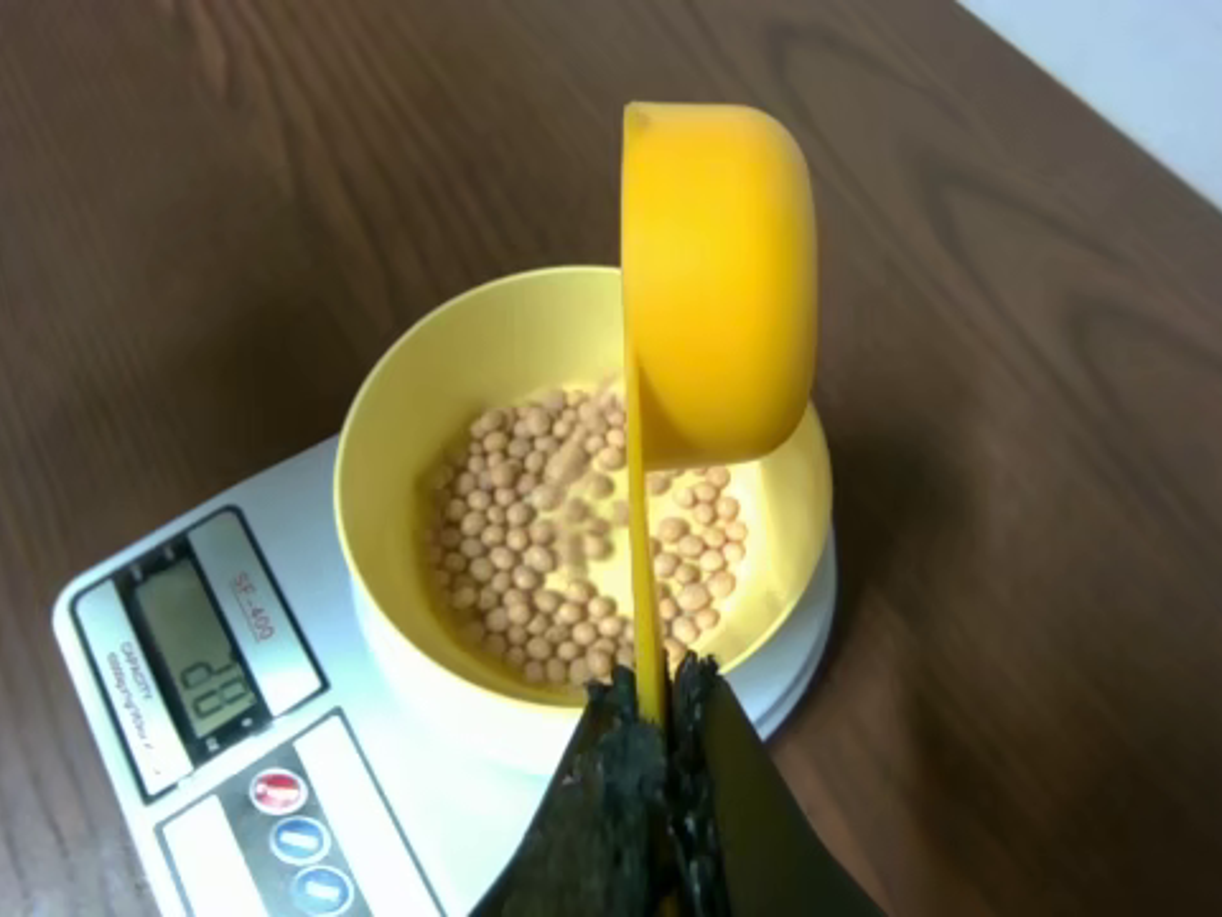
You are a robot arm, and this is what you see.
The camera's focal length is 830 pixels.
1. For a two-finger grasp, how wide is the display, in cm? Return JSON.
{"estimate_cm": 2}
